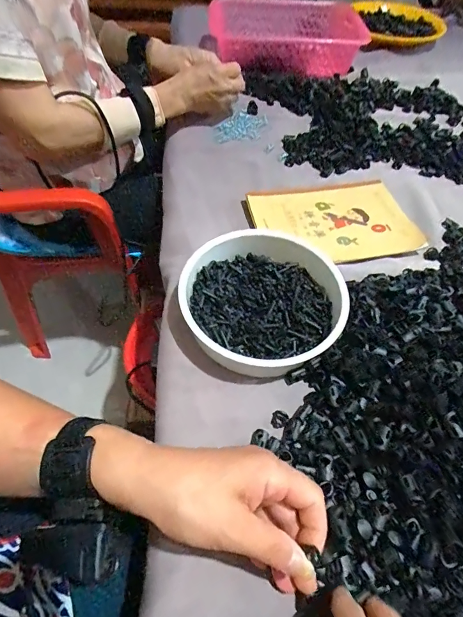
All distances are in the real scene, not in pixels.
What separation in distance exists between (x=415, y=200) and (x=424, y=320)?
275 millimetres

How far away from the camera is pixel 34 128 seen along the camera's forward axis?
0.482 metres

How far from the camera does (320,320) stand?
375mm

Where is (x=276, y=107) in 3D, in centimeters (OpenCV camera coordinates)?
(8.1, -36.2, 67.2)

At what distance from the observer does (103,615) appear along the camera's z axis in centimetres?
33.1

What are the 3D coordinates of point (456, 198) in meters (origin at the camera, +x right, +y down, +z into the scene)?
(0.338, -0.164, 0.560)

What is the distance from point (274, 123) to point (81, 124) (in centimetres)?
32.0

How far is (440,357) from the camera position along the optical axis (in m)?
0.316

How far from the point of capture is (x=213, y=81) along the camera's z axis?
587 millimetres

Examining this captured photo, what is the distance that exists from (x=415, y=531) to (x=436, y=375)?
119 mm

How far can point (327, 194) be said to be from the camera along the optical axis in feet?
1.748

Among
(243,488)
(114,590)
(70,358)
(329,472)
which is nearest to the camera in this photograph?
(243,488)

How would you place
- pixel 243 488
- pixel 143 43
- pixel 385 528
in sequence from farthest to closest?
1. pixel 143 43
2. pixel 385 528
3. pixel 243 488

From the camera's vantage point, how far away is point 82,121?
19.28 inches

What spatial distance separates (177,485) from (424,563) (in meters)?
0.179

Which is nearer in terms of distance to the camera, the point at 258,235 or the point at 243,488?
the point at 243,488

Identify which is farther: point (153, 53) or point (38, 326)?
point (38, 326)

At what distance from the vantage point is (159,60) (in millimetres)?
689

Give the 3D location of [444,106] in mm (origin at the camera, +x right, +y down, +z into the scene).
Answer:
(391, -371, 686)

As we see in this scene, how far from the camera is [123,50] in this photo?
639 millimetres

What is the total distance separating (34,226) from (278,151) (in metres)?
0.441

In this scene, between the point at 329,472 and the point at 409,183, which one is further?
the point at 409,183

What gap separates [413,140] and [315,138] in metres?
0.159
